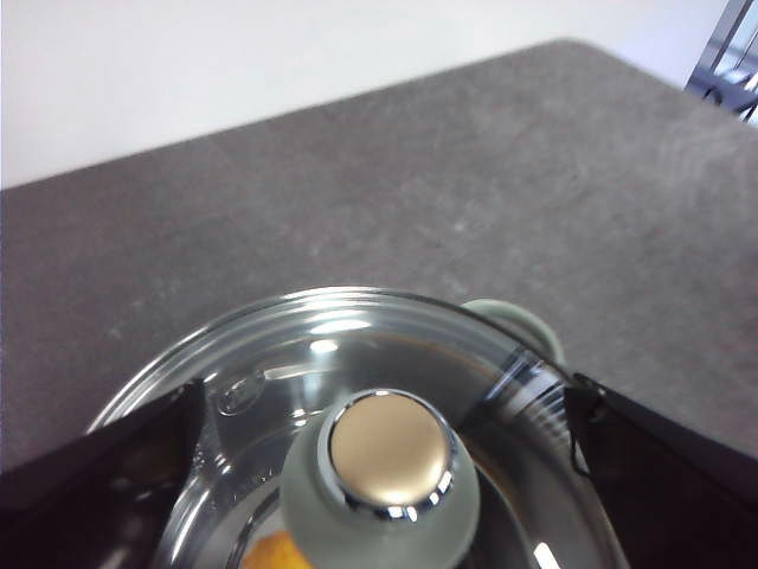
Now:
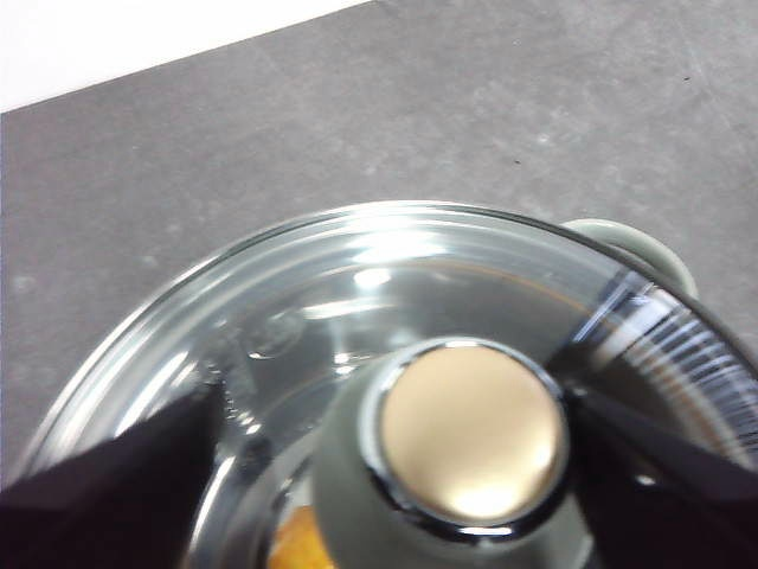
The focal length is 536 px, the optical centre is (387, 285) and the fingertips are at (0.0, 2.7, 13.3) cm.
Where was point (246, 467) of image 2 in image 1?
[216, 507]
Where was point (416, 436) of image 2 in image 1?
[353, 453]
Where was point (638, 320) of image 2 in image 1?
[533, 386]
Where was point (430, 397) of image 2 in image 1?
[363, 428]
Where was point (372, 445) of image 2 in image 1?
[325, 459]
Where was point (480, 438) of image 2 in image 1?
[395, 454]
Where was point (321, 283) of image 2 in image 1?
[280, 351]
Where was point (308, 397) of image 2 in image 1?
[263, 450]
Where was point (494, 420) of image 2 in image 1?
[405, 442]
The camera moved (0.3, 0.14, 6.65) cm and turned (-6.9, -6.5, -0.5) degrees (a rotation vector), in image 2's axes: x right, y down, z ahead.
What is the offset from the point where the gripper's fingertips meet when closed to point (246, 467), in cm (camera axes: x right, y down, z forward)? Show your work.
Same point in image 1: (216, 507)
Lens distortion: small
With the camera's turn undone = (216, 507) rotated by (6.9, 6.5, 0.5) degrees = (285, 428)
Disparity in x = 285 - 246 = 39 px
Pixels from centre = 285 - 387 = -102 px
Depth = (focal length * move right - pixels from centre * move ahead) / disparity = (536 * 0.3 - (-102) * 6.65) / 39 = (160.8 - (-678.3)) / 39 = 839.1 / 39 = 21.5 cm
Right of the camera = (x - centre x) * depth / focal length = (246 - 387) * 21.5 / 536 = -5.7 cm
Down from the camera = (y - centre y) * depth / focal length = (467 - 285) * 21.5 / 536 = 7.3 cm
From the fingertips = (right, down, depth) - fingertips = (-5.7, 7.3, 21.5) - (0.0, 2.7, 13.3) = (-5.7, 4.6, 8.2) cm
Would closing now pinch that exact spot? no
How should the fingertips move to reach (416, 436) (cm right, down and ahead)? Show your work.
Same point in image 1: (353, 453)
Lens distortion: small
With the camera's turn undone = (353, 453) rotated by (6.9, 6.5, 0.5) degrees = (413, 384)
Disparity in y = 384 - 436 = -52 px
Pixels from centre = 384 - 285 = 99 px
Depth = (focal length * move down - pixels from centre * move ahead) / disparity = (536 * 0.14 - 99 * 6.65) / (-52) = (75.04 - 658.35) / (-52) = -583.31 / (-52) = 11.2 cm
Right of the camera = (x - centre x) * depth / focal length = (416 - 387) * 11.2 / 536 = 0.6 cm
Down from the camera = (y - centre y) * depth / focal length = (436 - 285) * 11.2 / 536 = 3.2 cm
From the fingertips = (right, down, depth) - fingertips = (0.6, 3.2, 11.2) - (0.0, 2.7, 13.3) = (0.6, 0.5, -2.1) cm
Would closing now pinch that exact spot? yes
